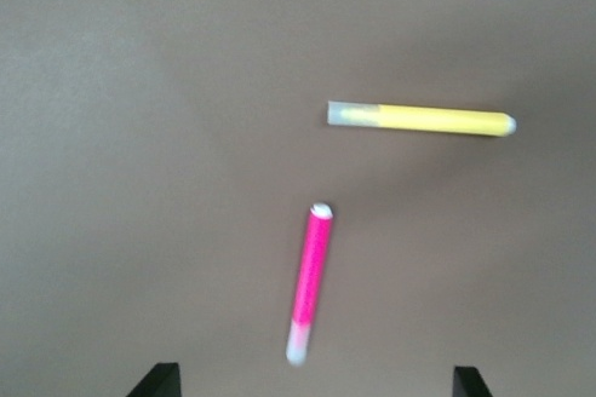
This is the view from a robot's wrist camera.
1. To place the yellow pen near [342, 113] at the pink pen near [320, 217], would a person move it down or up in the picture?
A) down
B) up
A
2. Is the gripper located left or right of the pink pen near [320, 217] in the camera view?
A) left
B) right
B
